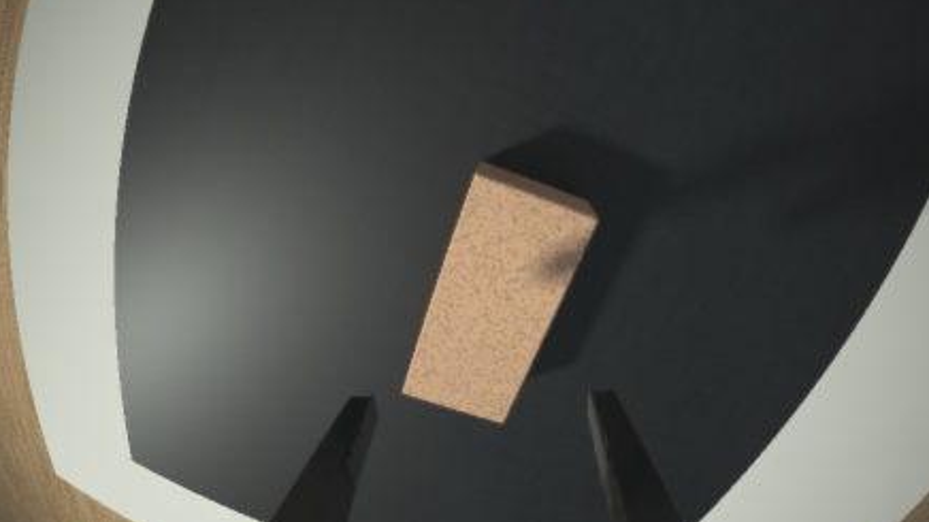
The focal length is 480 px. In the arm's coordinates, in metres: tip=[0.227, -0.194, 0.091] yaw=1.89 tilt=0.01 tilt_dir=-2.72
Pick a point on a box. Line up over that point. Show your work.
Box: pixel (497, 292)
Spot straight below the gripper: (486, 329)
Offset right in the picture ≈ 0.005 m
Offset up in the picture ≈ 0.015 m
Picture right, in the arm's axes = (cos(yaw), sin(yaw)) = (cos(1.89), sin(1.89)) = (-0.314, 0.949)
Picture up, in the arm's axes = (-sin(yaw), cos(yaw)) = (-0.949, -0.314)
Move = offset right × picture right + offset up × picture up = 0.005 × (-0.314, 0.949) + 0.015 × (-0.949, -0.314) = (-0.016, 0.000) m
New position = tip + move = (0.227, -0.194) + (-0.016, 0.000) = (0.211, -0.194) m
Distance to move = √((-0.016)² + 0.000²) = 0.016 m
Lined up before the move (within 0.02 m)? 0.016 < 0.02, so yes
